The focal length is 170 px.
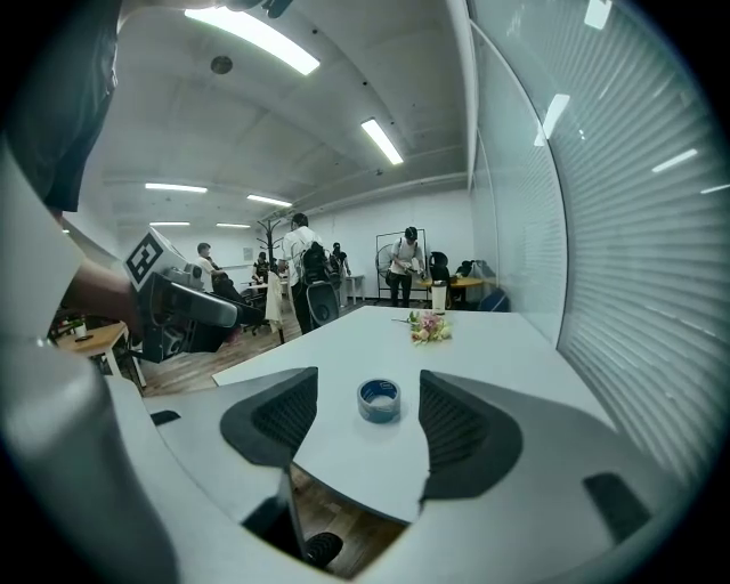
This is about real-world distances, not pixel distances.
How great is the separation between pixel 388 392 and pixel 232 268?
269.79 inches

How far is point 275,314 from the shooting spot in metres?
1.911

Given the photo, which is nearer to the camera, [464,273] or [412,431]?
[412,431]

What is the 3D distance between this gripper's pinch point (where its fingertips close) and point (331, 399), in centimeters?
33.2

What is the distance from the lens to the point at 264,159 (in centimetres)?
294.3

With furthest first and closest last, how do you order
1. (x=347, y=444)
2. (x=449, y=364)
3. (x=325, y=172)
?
(x=325, y=172) → (x=449, y=364) → (x=347, y=444)

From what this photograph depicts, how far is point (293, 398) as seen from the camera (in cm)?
6.8

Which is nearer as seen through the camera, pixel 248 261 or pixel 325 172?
pixel 325 172

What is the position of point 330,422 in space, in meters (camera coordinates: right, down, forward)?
(-0.073, 0.265, 0.288)

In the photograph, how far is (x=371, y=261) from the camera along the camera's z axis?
4.470 meters

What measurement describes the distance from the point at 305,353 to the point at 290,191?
5.674 metres

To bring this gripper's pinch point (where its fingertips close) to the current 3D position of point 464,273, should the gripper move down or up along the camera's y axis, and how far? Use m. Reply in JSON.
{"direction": "up", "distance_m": 0.351}

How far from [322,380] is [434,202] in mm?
4131

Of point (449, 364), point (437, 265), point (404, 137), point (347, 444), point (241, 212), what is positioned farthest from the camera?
point (241, 212)

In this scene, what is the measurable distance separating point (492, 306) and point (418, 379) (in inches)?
43.07

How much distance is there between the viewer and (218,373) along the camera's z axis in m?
0.422

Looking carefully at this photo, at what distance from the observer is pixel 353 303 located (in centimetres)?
451.0

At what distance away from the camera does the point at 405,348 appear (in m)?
0.586

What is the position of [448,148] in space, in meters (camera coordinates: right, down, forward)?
(1.492, -2.564, 2.469)

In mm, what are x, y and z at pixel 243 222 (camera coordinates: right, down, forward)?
(-4572, -2442, 5365)

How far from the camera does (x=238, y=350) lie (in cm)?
209.4

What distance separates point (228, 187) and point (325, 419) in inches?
218.62

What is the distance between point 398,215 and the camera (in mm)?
3961

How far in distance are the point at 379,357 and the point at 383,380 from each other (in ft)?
0.609

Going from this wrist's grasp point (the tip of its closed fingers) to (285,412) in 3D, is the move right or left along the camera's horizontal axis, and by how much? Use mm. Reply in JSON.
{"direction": "left", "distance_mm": 29}

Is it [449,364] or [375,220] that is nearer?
[449,364]

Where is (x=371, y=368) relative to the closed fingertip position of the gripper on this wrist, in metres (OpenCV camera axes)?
(0.019, 0.181, 0.370)
